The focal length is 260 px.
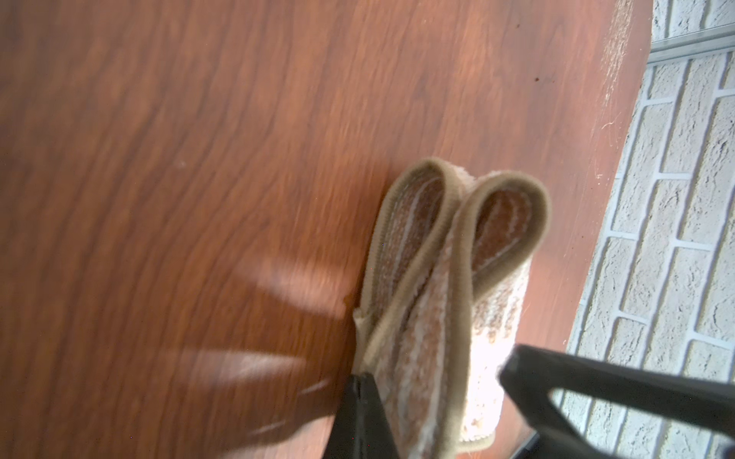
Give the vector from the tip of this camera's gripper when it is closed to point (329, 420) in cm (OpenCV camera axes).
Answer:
(-1.4, 2.1, 1.0)

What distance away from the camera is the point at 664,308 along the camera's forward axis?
47.1cm

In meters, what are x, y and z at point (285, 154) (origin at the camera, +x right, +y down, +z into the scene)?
(-0.022, -0.021, 0.073)

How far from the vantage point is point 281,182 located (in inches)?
2.93

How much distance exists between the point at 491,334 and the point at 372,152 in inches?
3.21

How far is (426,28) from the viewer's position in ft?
0.33

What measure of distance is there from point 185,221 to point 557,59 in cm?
26.4

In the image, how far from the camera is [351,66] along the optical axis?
0.271ft

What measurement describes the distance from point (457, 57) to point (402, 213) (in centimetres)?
7.7

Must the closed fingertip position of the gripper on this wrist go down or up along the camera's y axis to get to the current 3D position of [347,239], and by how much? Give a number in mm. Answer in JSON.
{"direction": "up", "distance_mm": 49}

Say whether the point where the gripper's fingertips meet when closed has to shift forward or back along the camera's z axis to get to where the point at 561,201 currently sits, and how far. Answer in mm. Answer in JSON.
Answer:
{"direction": "forward", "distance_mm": 186}

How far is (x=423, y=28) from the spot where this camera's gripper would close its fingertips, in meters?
0.13

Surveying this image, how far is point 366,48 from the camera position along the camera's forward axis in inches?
3.34

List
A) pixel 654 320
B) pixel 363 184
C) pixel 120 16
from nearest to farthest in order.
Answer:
pixel 120 16
pixel 363 184
pixel 654 320

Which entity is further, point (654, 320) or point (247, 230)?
point (654, 320)

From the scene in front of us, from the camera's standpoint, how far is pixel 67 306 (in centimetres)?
5.1

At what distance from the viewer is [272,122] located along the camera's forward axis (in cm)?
7.0

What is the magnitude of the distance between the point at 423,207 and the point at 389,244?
18 millimetres

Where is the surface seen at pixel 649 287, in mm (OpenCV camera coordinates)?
(545, 94, 488)

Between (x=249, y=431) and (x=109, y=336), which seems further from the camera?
(x=249, y=431)

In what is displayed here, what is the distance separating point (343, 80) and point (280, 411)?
0.11m

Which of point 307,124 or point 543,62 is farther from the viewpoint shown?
point 543,62

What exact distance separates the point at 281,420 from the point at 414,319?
5.7cm

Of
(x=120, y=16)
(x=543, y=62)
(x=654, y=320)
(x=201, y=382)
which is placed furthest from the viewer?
(x=654, y=320)

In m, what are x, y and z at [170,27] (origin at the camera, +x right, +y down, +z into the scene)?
(-0.040, -0.040, 0.053)

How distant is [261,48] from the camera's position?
0.213 ft

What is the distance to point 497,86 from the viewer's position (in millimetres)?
145
